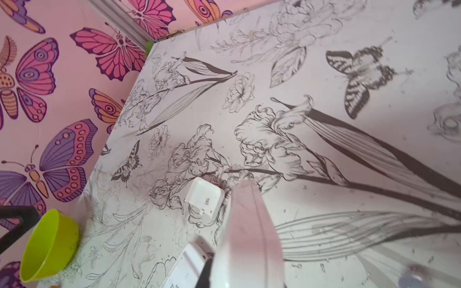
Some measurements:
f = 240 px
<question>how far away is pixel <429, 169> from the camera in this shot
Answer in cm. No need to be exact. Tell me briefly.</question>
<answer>The camera sees pixel <429, 169> at a depth of 18 centimetres.</answer>
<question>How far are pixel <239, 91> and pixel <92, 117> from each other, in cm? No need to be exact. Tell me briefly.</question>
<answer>A string stretched from pixel <239, 91> to pixel <92, 117> would measure 43 centimetres.</answer>
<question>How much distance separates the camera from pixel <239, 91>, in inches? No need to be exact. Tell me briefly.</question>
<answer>The z-distance from the camera to pixel <239, 91> is 14 inches.</answer>
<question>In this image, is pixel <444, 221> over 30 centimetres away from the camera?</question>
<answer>No</answer>
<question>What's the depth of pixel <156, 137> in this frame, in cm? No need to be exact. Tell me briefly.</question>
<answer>The distance from the camera to pixel <156, 137> is 44 centimetres.</answer>
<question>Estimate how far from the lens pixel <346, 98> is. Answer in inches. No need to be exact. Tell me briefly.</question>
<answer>From where the picture was taken, pixel <346, 98> is about 10 inches away.</answer>
